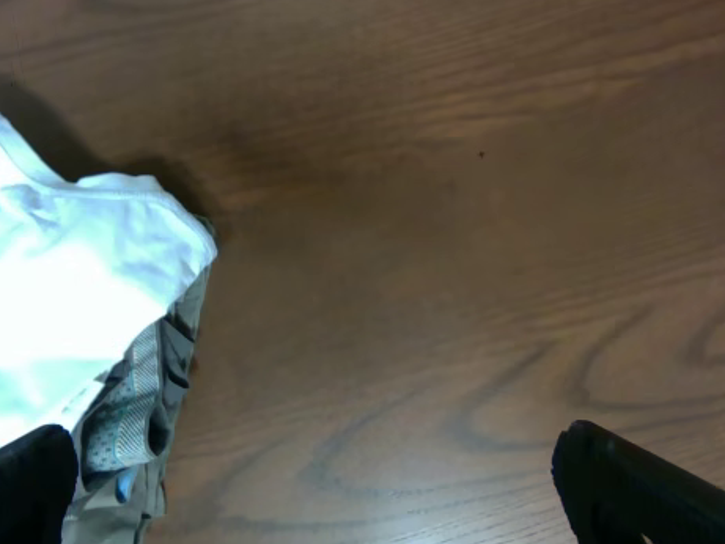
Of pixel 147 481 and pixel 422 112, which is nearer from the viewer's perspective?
pixel 147 481

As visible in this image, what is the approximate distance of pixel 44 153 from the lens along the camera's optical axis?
16.80 inches

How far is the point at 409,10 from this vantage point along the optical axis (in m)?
0.463

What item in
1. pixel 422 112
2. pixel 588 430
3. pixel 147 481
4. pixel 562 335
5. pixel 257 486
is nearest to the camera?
pixel 588 430

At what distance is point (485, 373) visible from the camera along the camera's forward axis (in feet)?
1.329

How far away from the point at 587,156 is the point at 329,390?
0.944 ft

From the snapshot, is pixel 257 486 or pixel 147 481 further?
pixel 257 486

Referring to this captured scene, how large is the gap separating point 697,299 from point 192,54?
0.471 metres

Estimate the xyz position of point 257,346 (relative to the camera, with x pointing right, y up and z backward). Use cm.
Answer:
(-8.4, -5.9, -40.2)

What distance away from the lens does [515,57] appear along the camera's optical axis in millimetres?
457

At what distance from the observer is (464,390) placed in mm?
402

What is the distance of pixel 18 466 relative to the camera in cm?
7.4

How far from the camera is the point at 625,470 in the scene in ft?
0.260

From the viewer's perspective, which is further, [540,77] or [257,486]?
[540,77]

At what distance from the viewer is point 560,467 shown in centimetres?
9.8

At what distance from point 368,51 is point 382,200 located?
0.140 m

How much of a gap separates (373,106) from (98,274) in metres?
0.267

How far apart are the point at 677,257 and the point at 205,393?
39.0cm

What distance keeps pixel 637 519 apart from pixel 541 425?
0.344 meters

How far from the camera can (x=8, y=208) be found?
308mm

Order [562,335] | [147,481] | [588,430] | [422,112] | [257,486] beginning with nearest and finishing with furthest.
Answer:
[588,430], [147,481], [257,486], [562,335], [422,112]

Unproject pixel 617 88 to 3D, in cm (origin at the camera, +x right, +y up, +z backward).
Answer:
(21.7, 15.7, -45.4)

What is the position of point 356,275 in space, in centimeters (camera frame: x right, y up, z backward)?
(-0.6, -0.3, -41.6)
